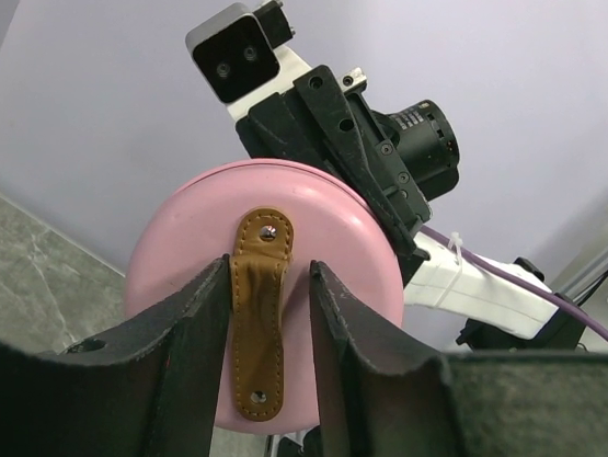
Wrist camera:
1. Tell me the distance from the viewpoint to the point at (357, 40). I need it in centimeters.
65.3cm
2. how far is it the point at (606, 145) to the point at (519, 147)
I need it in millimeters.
136mm
